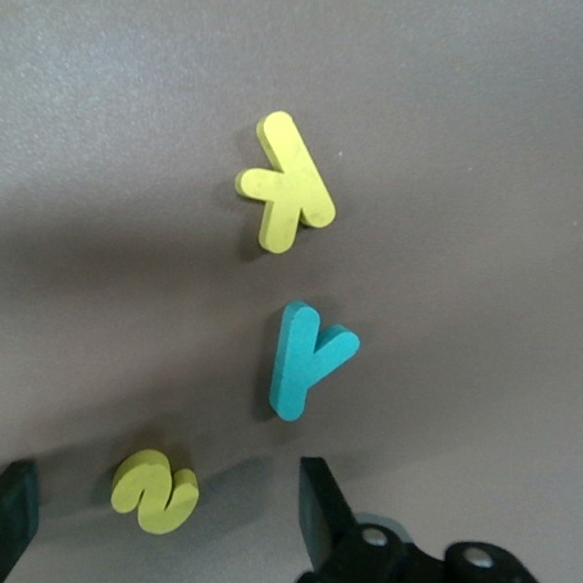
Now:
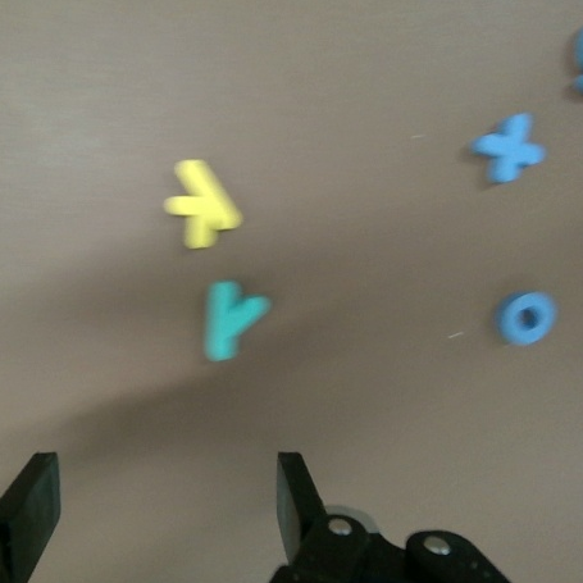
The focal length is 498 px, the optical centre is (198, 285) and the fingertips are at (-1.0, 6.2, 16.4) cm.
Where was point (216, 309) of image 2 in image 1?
[293, 345]
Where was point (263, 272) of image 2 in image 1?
[354, 295]
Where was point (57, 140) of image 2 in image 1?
[66, 59]
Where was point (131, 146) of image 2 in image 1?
[183, 83]
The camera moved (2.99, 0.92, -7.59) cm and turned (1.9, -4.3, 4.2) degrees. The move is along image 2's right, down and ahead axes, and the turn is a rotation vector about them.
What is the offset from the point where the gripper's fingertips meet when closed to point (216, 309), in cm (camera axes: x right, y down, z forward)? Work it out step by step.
Same point in image 1: (293, 345)
Lens distortion: small
Without the rotation = (293, 345) rotated by (-1.9, 4.3, -4.2) degrees = (338, 354)
Disparity in x = 338 − 216 = 122 px
Pixels from centre = 338 − 198 = 140 px
Depth = (focal length × move right − pixels from centre × move ahead) ÷ disparity = (498 × 2.99 − 140 × (-7.59)) ÷ 122 = (1489.02 − (-1062.6)) ÷ 122 = 2551.62 ÷ 122 = 20.9 cm
Right of the camera = (x − centre x) × depth ÷ focal length = (216 − 198) × 20.9 ÷ 498 = 0.8 cm
Down from the camera = (y − centre y) × depth ÷ focal length = (309 − 285) × 20.9 ÷ 498 = 1.0 cm
Offset = (right, down, depth) − fingertips = (0.8, 1.0, 20.9) − (-1.0, 6.2, 16.4) = (1.8, -5.2, 4.5) cm
Between the fingers? no
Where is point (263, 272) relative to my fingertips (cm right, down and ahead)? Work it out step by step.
Same point in image 1: (354, 295)
Lens distortion: small
Without the rotation = (354, 295) rotated by (-1.9, 4.3, -4.2) degrees = (397, 299)
Disparity in x = 397 − 263 = 134 px
Pixels from centre = 397 − 198 = 199 px
Depth = (focal length × move right − pixels from centre × move ahead) ÷ disparity = (498 × 2.99 − 199 × (-7.59)) ÷ 134 = (1489.02 − (-1510.41)) ÷ 134 = 2999.43 ÷ 134 = 22.4 cm
Right of the camera = (x − centre x) × depth ÷ focal length = (263 − 198) × 22.4 ÷ 498 = 2.9 cm
Down from the camera = (y − centre y) × depth ÷ focal length = (272 − 285) × 22.4 ÷ 498 = -0.6 cm
Offset = (right, down, depth) − fingertips = (2.9, -0.6, 22.4) − (-1.0, 6.2, 16.4) = (3.9, -6.8, 6.0) cm
Between the fingers? no
